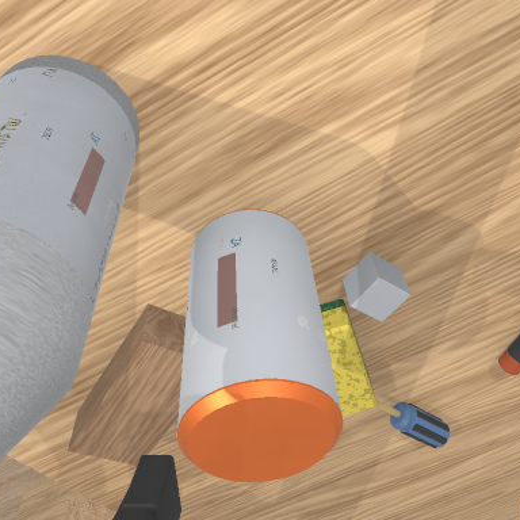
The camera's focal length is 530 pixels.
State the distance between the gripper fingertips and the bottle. Around 104 millimeters.
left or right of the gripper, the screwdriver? Right.
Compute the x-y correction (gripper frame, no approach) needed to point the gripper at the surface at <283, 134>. Left: 26 millimeters; up: 54 millimeters.
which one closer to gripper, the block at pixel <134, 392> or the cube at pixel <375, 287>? The cube.
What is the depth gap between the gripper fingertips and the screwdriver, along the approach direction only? Around 208 millimeters.
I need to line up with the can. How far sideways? Left: 32 millimeters.
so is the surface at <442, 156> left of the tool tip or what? Nope.
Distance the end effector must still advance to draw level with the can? Around 68 millimeters.
